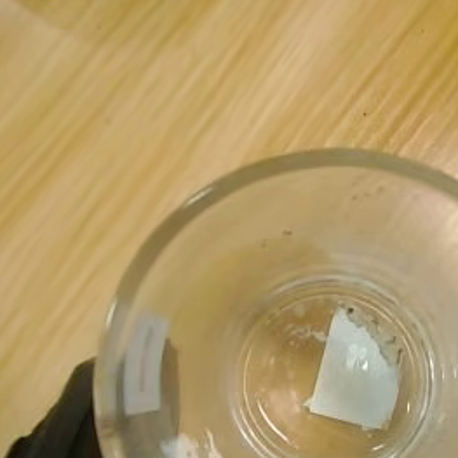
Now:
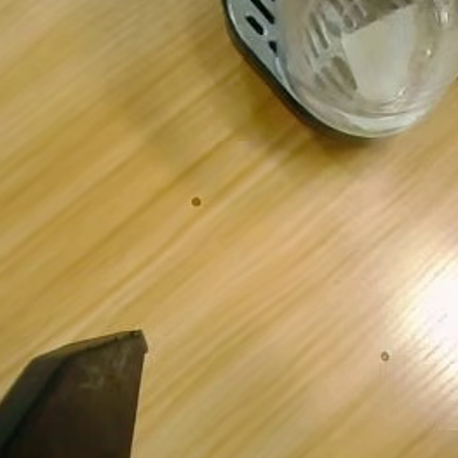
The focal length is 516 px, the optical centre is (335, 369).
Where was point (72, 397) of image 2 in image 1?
on the gripper
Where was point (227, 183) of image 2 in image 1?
out of view
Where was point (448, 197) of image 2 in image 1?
out of view
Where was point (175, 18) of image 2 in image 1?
out of view
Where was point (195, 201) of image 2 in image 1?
out of view
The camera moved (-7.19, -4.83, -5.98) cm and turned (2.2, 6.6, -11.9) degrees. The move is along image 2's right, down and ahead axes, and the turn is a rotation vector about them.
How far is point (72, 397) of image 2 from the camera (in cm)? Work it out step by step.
Same point in image 1: it moves with the camera, so can't triangulate
Depth by eye: about 9.0 cm
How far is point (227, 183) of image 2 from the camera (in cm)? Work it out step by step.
Same point in image 1: out of view, so can't triangulate
Depth by eye: about 20.8 cm
